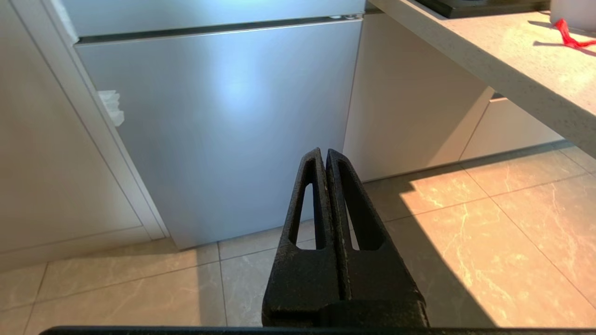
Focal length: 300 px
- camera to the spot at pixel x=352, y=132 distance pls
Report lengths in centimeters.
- 103.7 cm
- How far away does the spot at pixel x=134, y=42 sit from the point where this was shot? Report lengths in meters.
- 0.588 m
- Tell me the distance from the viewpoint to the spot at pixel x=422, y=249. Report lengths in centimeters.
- 115.5 cm
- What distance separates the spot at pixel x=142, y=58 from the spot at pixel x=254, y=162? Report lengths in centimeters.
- 40.2 cm
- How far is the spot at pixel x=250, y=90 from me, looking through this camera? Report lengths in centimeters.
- 73.6 cm
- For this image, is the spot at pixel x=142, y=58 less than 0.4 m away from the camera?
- No
